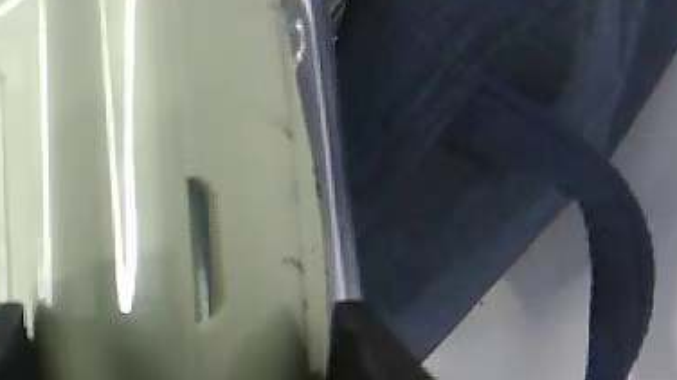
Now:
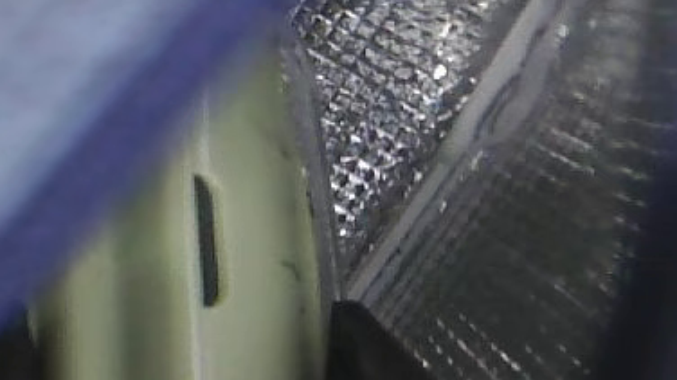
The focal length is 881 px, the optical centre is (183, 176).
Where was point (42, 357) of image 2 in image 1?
on the gripper
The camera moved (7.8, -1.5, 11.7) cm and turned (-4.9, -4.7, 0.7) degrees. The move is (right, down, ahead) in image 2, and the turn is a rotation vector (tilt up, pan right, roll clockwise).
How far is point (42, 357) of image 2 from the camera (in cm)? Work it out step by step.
Same point in image 1: it moves with the camera, so can't triangulate
Depth by eye: about 10.7 cm
